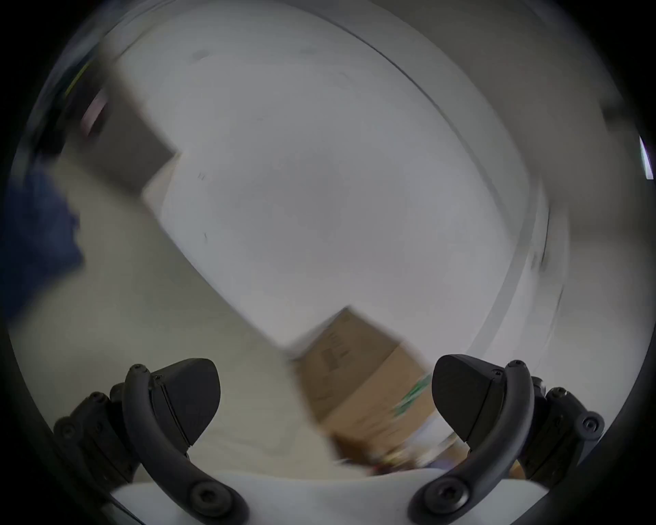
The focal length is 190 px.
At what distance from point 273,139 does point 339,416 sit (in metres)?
1.544

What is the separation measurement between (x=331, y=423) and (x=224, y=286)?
0.921 meters

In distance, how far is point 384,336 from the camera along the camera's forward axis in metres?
0.742

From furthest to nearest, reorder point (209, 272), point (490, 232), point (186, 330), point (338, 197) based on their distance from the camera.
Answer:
1. point (490, 232)
2. point (338, 197)
3. point (209, 272)
4. point (186, 330)

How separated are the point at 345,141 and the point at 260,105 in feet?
2.268

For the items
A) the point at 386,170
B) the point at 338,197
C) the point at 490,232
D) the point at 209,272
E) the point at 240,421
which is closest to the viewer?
the point at 240,421

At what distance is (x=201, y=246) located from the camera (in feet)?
3.308

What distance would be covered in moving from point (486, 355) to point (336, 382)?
176.5 cm

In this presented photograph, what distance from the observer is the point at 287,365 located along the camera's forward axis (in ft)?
3.061

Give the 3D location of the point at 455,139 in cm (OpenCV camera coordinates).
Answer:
(136.4, -132.2, 150.8)

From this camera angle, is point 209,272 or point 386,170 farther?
point 386,170

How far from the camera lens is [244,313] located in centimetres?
108.5

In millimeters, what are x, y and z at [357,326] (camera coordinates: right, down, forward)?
(151, 329, 961)

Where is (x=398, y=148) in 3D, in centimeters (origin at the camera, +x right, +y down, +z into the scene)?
(56.1, -91.6, 131.2)

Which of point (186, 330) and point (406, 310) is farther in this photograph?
point (406, 310)

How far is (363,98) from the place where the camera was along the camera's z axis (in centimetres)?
123.5

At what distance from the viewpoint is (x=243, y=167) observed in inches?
41.33

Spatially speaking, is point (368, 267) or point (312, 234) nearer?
point (312, 234)

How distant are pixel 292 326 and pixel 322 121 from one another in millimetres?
1422

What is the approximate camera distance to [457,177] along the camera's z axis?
1476 mm

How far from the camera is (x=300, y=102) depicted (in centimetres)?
111.1

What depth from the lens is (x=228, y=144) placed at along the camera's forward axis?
101.1 cm

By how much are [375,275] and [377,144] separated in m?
0.984
